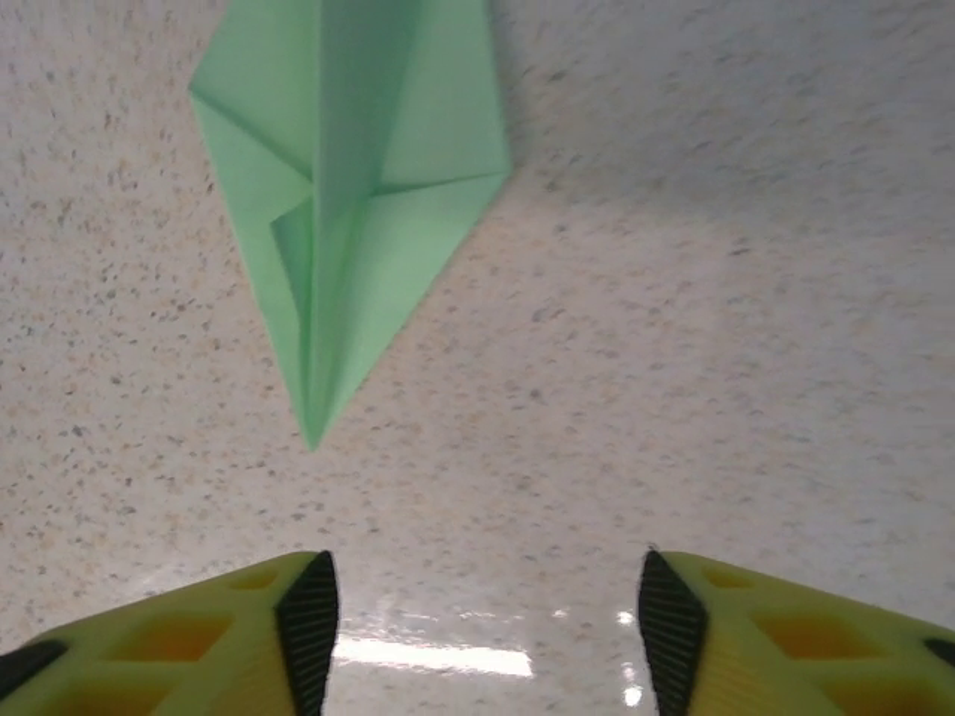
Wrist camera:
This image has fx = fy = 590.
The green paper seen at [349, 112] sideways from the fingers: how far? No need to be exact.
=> 5 centimetres left
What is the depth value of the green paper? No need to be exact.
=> 23 centimetres
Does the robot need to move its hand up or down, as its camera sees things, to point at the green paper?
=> up
